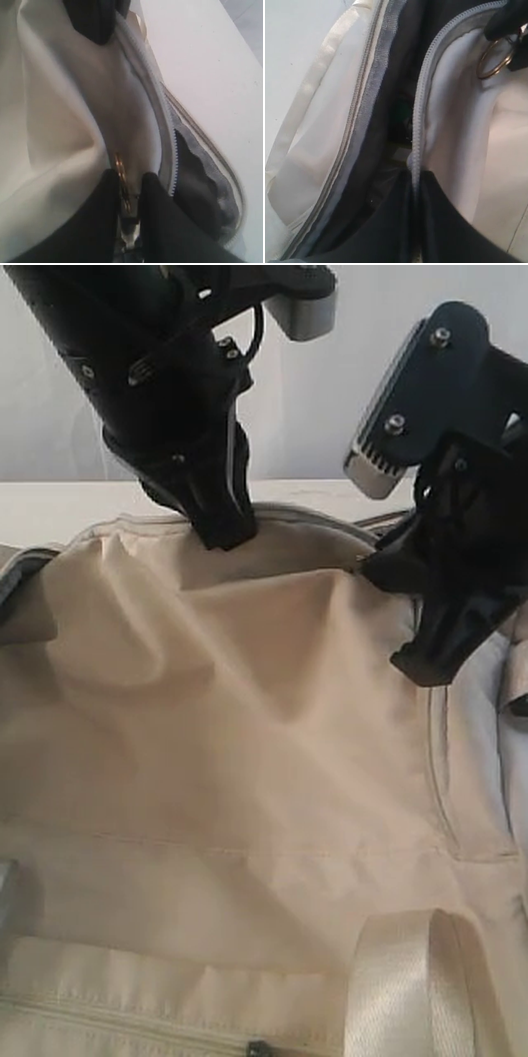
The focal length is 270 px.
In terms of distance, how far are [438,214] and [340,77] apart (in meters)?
0.26

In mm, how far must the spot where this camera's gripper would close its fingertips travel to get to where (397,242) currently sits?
52

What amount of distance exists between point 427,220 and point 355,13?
28.3 cm

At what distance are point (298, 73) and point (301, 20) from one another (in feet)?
0.21

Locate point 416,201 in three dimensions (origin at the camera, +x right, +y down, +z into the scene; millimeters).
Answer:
(8, 27, 106)

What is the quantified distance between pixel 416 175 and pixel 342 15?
261mm

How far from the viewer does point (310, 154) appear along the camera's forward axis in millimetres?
303

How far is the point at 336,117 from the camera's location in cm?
30.2

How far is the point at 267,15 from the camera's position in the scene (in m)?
0.34

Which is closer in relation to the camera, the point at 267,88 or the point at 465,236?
the point at 465,236

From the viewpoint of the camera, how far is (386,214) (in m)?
0.08

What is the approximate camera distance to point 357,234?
0.242 feet

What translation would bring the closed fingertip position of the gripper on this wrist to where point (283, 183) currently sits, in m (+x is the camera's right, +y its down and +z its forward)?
(-0.127, 0.028, 0.175)

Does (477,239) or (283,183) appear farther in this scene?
(283,183)

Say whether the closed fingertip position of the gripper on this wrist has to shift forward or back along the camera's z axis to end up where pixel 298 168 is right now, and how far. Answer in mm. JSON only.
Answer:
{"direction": "forward", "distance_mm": 182}

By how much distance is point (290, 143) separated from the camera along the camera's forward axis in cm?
32.5

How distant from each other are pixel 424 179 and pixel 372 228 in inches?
1.40

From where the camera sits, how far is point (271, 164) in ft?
1.07

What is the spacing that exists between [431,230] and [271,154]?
29.7cm

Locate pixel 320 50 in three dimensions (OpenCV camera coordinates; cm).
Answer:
(-8.9, -9.5, 31.9)

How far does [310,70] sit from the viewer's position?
32.3 centimetres

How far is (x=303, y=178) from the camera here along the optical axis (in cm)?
29.8

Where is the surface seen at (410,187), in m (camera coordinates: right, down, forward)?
(0.005, 0.021, 0.102)

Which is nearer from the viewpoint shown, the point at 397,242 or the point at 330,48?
the point at 397,242
